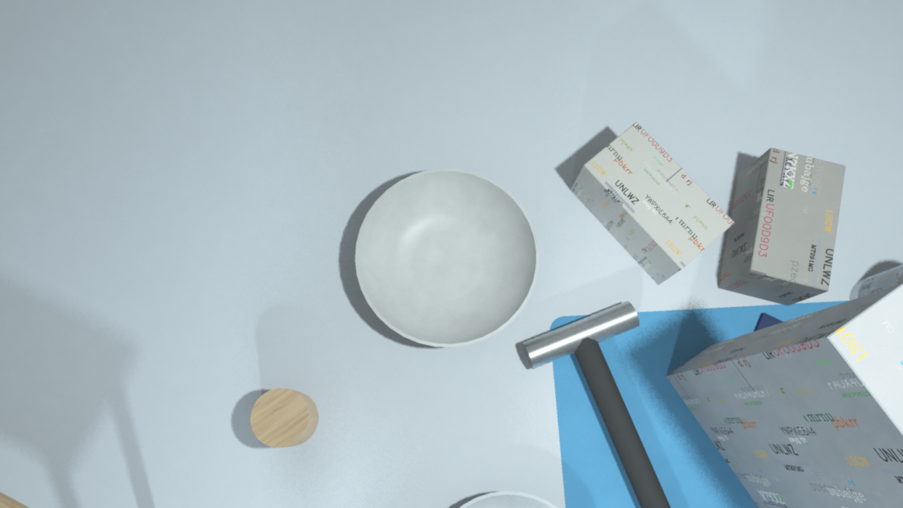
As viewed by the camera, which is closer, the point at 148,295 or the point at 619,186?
the point at 619,186

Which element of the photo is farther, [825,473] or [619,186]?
[619,186]

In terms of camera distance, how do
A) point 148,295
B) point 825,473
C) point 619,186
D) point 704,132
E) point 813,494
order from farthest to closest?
point 704,132 > point 148,295 > point 619,186 > point 813,494 > point 825,473

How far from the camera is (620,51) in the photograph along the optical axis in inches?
30.20

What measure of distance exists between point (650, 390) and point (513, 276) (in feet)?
0.557

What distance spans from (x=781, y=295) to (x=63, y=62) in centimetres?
77.2

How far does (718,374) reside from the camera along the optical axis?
0.563 m

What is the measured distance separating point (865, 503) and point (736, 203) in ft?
1.089

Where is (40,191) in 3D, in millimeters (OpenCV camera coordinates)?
(-419, -64, 725)

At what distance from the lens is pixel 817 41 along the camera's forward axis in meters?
0.771

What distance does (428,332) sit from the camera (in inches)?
26.29

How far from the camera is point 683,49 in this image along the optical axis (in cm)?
76.8

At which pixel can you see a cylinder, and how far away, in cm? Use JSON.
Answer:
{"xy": [283, 418], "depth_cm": 62.3}

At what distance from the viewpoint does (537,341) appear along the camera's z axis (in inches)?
26.29

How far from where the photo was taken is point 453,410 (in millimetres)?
675

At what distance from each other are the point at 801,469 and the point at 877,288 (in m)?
0.230

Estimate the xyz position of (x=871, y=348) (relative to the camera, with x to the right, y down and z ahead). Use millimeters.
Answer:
(232, 52, 392)

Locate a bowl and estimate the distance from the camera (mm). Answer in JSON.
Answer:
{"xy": [447, 257], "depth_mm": 706}

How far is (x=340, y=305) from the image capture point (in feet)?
2.291
